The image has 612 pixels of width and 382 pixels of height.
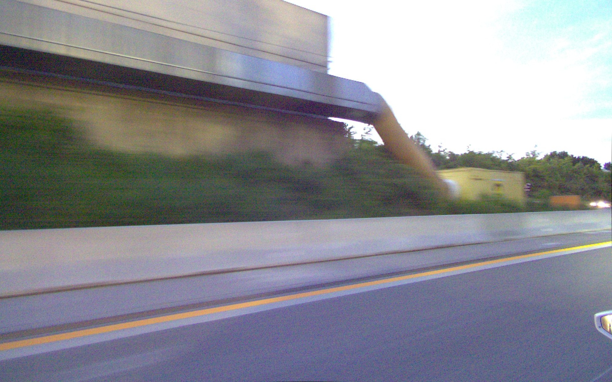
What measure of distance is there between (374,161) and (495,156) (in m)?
73.9

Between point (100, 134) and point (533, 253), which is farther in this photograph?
point (100, 134)

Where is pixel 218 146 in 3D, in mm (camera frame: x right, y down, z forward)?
(-3353, -1666, 11743)

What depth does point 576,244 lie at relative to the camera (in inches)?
369

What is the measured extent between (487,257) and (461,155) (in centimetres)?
6505

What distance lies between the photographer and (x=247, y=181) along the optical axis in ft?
31.8

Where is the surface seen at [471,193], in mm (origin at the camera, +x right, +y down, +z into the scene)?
(9300, -3, 17874)

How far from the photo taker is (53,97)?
368 inches

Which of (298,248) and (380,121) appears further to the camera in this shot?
(380,121)

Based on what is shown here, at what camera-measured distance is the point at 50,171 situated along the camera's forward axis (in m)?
7.05

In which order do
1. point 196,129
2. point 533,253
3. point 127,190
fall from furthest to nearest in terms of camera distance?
point 196,129 → point 533,253 → point 127,190

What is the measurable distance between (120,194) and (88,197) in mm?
840

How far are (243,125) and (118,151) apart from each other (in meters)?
4.53

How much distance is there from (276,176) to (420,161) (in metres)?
8.80

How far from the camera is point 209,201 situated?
26.9ft

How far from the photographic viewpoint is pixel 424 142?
205 ft

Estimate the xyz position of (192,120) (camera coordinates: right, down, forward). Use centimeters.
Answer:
(-417, -252, 1124)

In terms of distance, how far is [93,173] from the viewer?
6.62m

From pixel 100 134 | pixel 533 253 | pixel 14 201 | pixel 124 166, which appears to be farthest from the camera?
pixel 100 134

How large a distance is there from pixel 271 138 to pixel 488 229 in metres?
8.38

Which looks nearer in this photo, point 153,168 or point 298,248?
point 298,248

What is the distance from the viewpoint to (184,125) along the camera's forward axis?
36.7 ft

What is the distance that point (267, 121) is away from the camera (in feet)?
41.8
